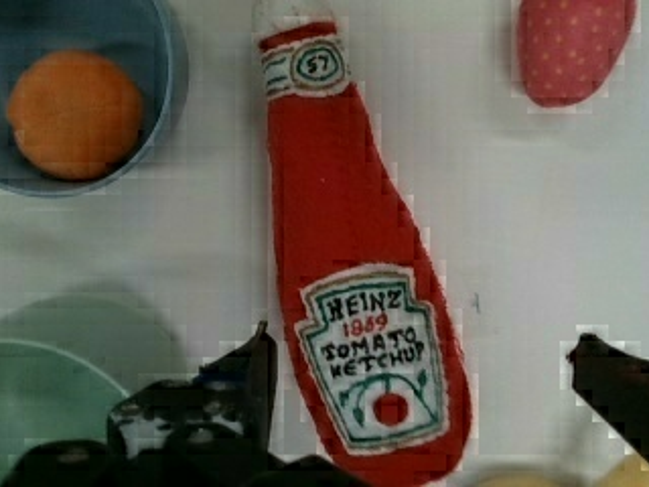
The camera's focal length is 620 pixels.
Where along the depth axis is the point at (479, 412), counting from the camera? [centimeters] A rough figure will do. Answer: Estimated at 29cm.
Where along the depth axis is the point at (641, 29), counting from the camera? [centimeters] A rough figure will do. Answer: Estimated at 30cm.
Where along the depth axis is the point at (566, 63), counting from the camera? [centimeters] A rough figure will do. Answer: Estimated at 27cm.
Where along the depth axis is the point at (609, 394), counting from the camera? [centimeters] A rough figure will do. Answer: Estimated at 15cm.
Where along the depth axis is the point at (248, 169), counting from the camera? [centimeters] A rough figure will do. Answer: Estimated at 31cm.
Where along the depth axis is the point at (179, 423), counting from the camera? [centimeters] A rough figure will do. Answer: Estimated at 11cm.
How far away from the viewer does the point at (473, 374) sit? [centimeters] A rough figure will do. Answer: 30cm.
